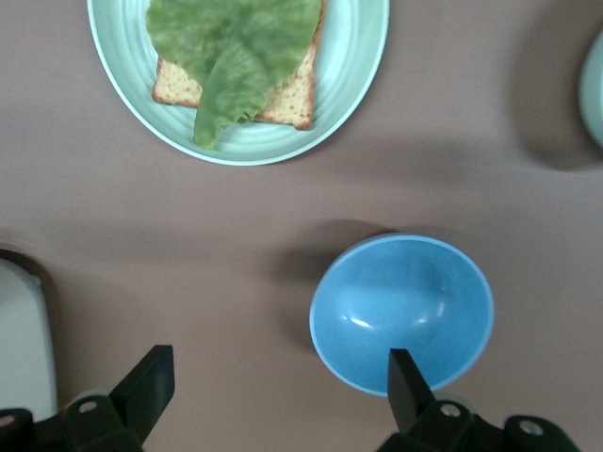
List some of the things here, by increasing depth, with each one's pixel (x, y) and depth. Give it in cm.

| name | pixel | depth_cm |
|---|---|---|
| green lettuce leaf | [238, 51] | 23.3 |
| bread slice | [292, 103] | 25.7 |
| light green plate | [353, 40] | 25.7 |
| white plastic object | [27, 372] | 30.6 |
| blue bowl | [422, 296] | 31.5 |

